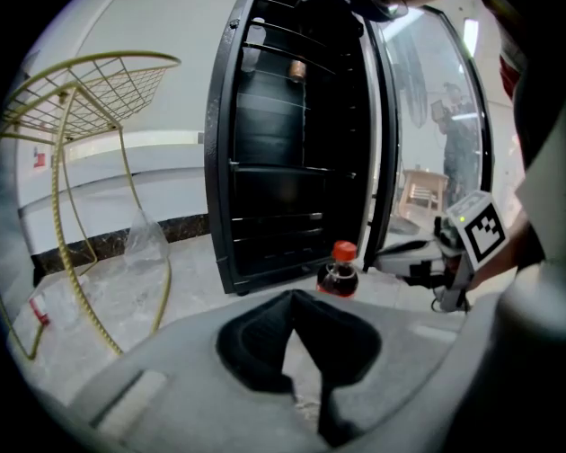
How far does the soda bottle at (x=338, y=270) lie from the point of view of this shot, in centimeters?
16.2 cm.

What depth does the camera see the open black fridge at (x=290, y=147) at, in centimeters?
50.5 cm.

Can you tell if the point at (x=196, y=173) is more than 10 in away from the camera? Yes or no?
Yes.

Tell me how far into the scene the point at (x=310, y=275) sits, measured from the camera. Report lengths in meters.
0.334 m.

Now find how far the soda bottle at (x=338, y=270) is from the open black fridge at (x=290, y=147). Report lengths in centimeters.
51.3 cm.

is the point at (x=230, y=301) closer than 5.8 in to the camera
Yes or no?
No.

